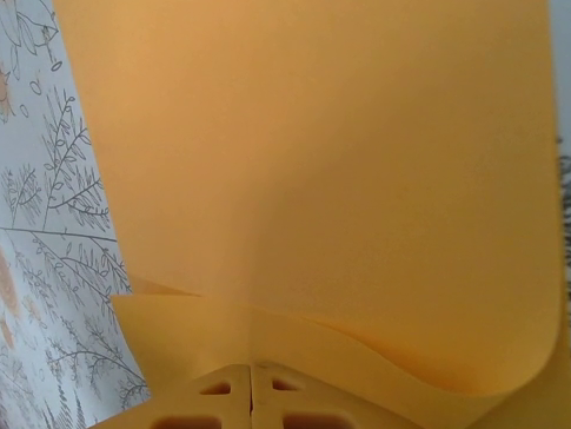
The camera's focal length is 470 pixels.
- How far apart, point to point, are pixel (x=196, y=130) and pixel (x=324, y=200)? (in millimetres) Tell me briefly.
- The actual distance between pixel (x=196, y=130) and pixel (x=324, y=200) is close to 31 mm.
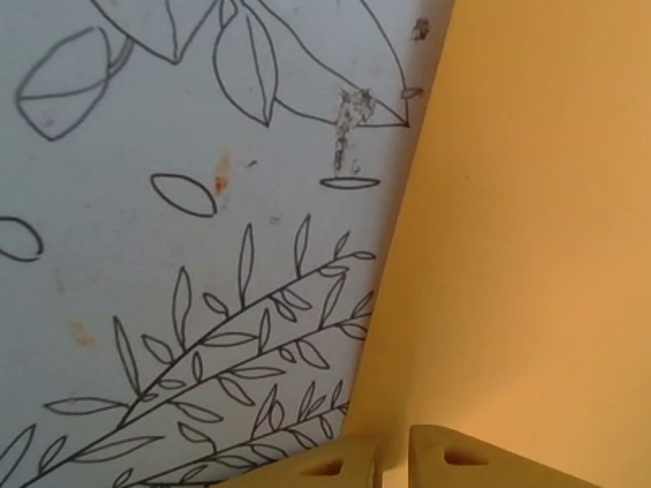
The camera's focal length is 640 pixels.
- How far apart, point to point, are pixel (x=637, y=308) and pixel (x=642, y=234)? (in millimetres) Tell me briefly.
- The actual distance between pixel (x=637, y=308) and pixel (x=642, y=234) is close to 17 mm.
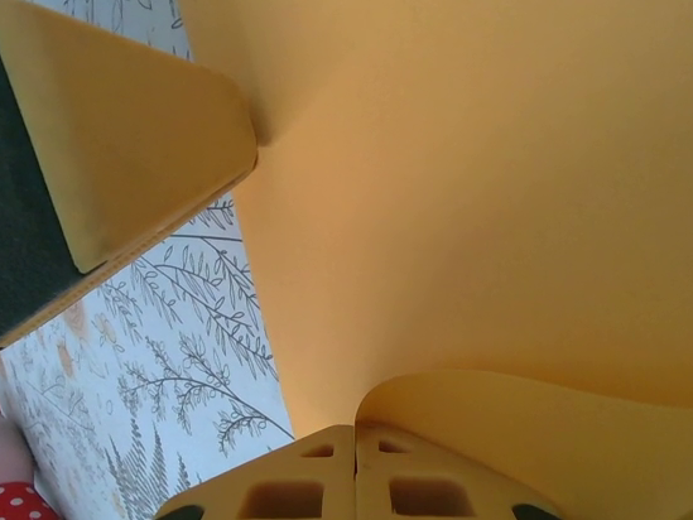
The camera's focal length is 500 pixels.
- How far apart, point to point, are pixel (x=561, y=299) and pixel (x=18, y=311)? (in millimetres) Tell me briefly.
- The actual distance between pixel (x=561, y=299) and pixel (x=18, y=311) is close to 69 mm.
